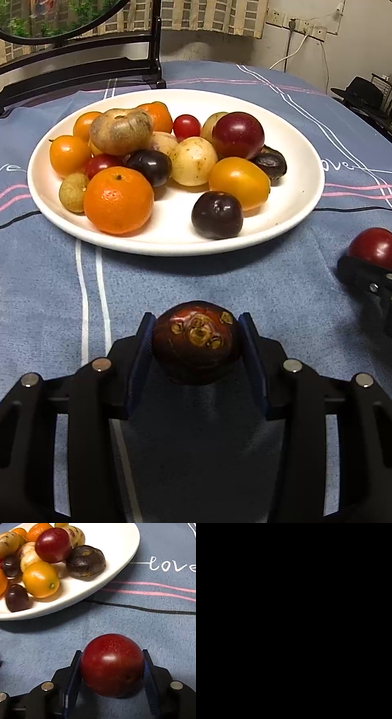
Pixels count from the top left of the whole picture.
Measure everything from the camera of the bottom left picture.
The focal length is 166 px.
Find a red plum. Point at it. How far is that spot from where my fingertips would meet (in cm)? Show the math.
Where the fingertips would meet: at (114, 658), depth ~ 12.9 cm
Red plum: at (112, 664), depth ~ 9.0 cm
Ahead = object depth - fingertip depth = 9.0 - 12.9 = -3.9 cm
Right of the fingertips ~ -0.1 cm
Down from the fingertips ~ -0.7 cm
Distance = sqrt(ahead**2 + right**2 + down**2) = sqrt((-3.9)**2 + (-0.1)**2 + (-0.7)**2) = 4.0 cm
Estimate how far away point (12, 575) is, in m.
0.173
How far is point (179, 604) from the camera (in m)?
0.152
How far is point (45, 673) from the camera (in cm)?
12.4
